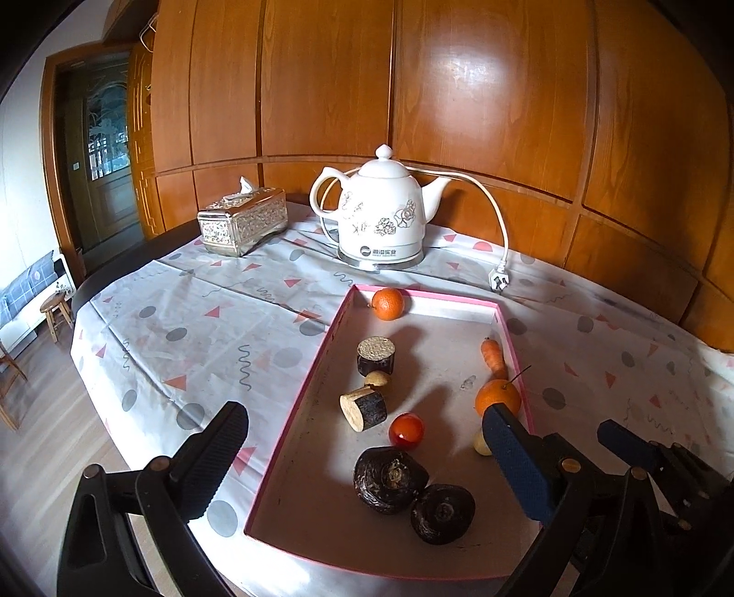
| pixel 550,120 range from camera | 0.318 m |
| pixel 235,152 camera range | 0.653 m |
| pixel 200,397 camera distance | 0.233 m |
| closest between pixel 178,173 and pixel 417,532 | Pixel 417,532 |
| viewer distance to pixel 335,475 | 0.184 m |
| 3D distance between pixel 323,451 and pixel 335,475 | 0.023 m |
